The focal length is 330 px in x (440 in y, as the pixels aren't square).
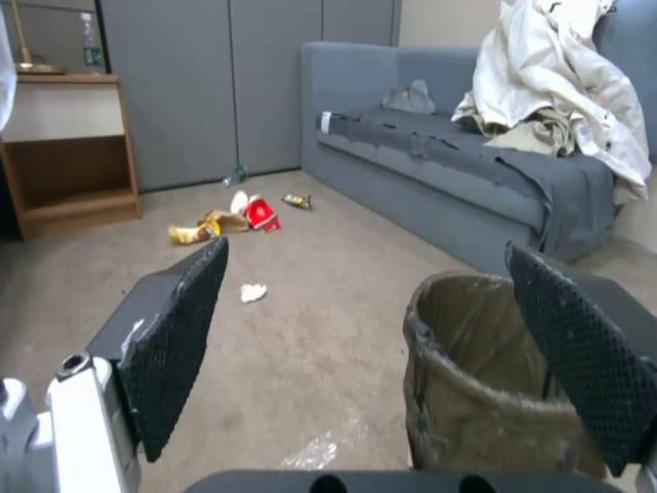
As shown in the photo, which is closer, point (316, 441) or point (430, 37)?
point (316, 441)

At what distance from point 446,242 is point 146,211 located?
1198 millimetres

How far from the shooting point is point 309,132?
1833mm

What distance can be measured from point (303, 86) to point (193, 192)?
0.712 metres

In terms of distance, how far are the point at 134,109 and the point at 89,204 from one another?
16.34 inches

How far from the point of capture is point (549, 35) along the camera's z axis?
122.6cm

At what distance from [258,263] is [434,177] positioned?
0.646m

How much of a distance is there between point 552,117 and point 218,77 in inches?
55.96

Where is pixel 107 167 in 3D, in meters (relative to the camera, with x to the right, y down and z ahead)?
(-0.892, -0.252, 1.351)

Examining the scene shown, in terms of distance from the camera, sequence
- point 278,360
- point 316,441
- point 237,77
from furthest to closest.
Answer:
point 237,77, point 278,360, point 316,441

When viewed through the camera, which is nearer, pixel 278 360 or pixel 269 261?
pixel 278 360

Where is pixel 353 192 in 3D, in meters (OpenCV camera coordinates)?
(0.125, -0.207, 1.594)

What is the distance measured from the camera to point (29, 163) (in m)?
1.211

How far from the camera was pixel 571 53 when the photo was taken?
3.839 ft

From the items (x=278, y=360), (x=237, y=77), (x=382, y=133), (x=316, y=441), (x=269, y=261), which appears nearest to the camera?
(x=316, y=441)

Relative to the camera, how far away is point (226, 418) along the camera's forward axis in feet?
1.975

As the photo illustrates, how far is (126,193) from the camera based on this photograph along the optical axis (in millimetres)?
1328

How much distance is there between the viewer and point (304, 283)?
997 mm

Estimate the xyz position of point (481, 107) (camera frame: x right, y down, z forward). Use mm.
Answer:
(633, -440, 1367)

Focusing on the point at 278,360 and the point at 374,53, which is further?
the point at 374,53

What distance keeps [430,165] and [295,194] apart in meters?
0.705

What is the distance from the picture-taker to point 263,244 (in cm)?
119.7

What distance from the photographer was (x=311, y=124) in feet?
5.896
